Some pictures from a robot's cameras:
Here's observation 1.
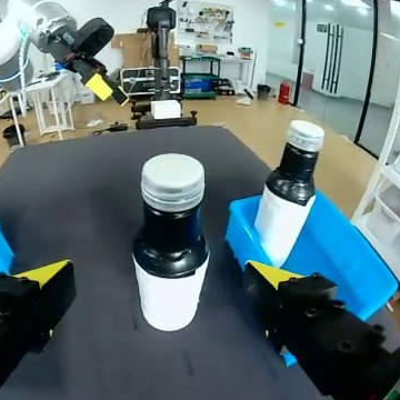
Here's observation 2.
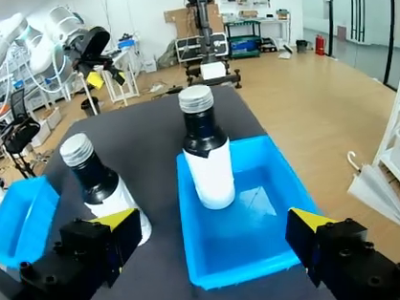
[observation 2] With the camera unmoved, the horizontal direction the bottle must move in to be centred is right.
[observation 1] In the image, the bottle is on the right.
